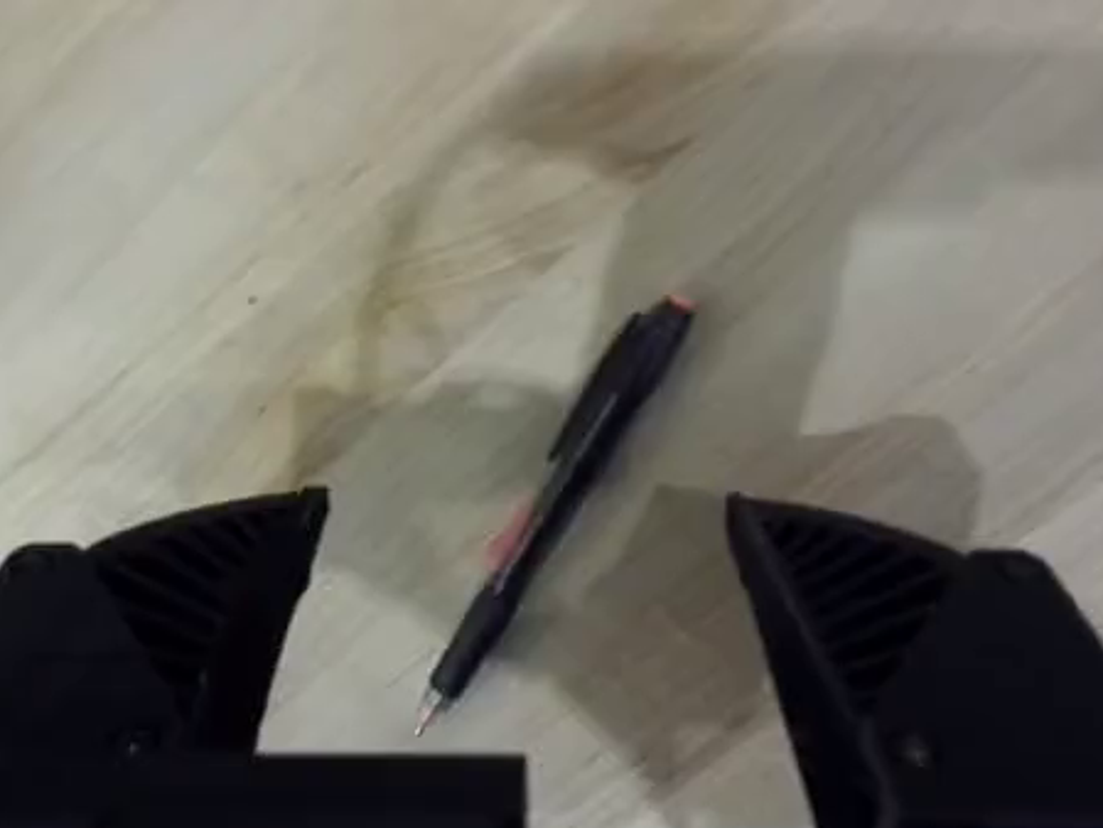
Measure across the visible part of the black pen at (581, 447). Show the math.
True size ≈ 14.0 cm
Edges: (420, 706), (675, 298)
Size in the image = √((675 − 420)² + (706 − 298)²) = 481 px
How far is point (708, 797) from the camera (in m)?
0.257
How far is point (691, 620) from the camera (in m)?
0.252
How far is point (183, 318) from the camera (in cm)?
26.5
